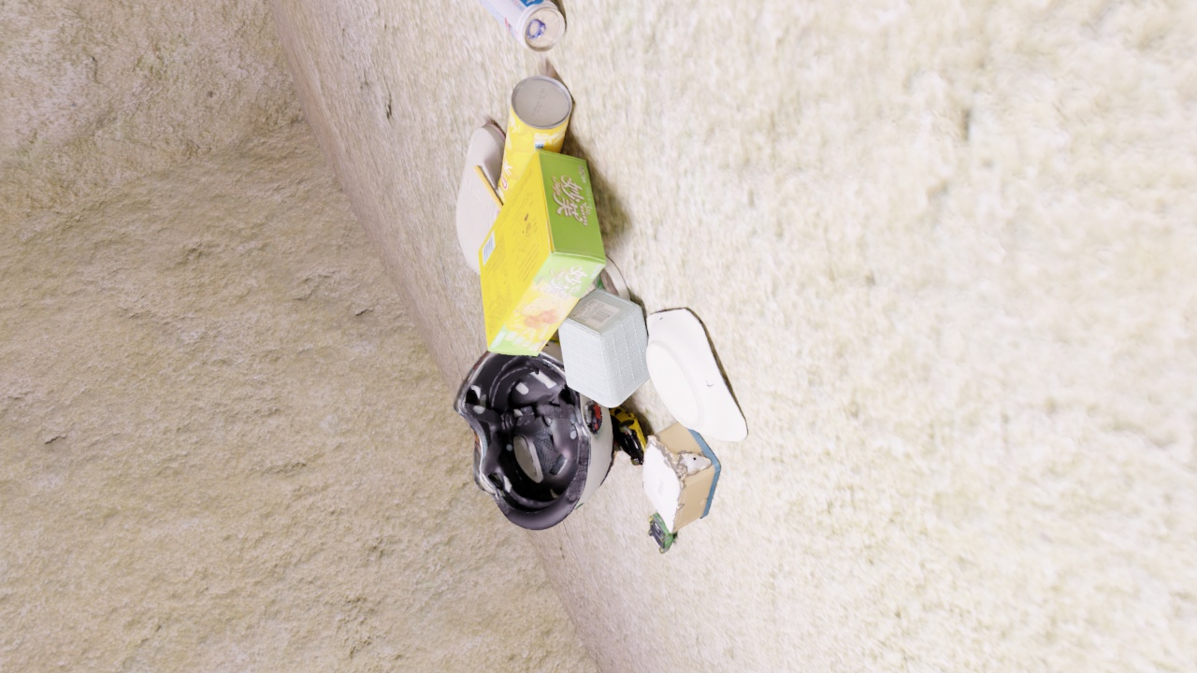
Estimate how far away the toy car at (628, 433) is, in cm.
126.2
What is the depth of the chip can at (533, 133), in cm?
104.9
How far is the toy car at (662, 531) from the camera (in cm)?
133.2
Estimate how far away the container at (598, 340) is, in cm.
106.8
